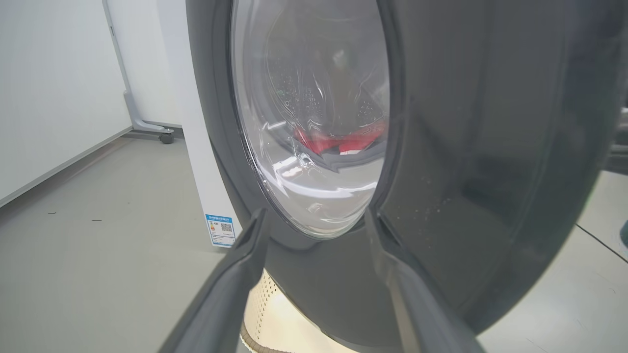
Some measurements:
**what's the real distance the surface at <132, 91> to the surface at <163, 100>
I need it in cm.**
13.8 cm

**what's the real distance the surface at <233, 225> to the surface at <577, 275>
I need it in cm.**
102.0 cm

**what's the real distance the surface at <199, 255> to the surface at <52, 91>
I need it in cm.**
77.0 cm

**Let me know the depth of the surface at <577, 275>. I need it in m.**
0.689 m

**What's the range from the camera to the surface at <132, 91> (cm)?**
99.1 cm

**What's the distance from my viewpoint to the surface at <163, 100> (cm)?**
100.6 cm

